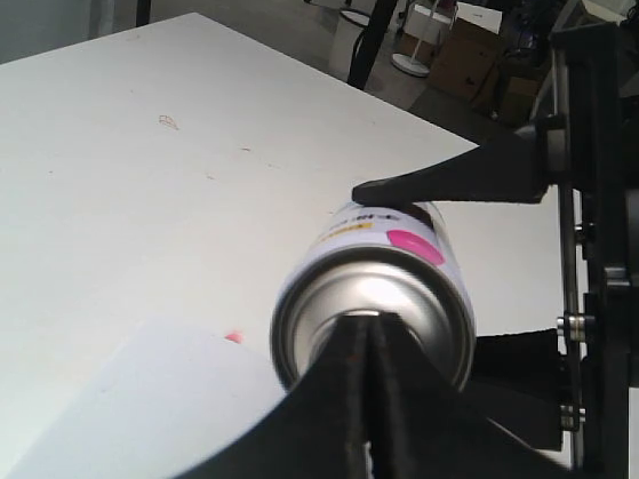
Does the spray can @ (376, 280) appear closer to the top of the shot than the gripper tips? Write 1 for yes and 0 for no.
1
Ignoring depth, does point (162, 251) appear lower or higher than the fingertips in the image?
higher
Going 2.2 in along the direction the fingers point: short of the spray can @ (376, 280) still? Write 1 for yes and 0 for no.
0
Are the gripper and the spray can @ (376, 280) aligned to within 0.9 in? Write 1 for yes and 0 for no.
1
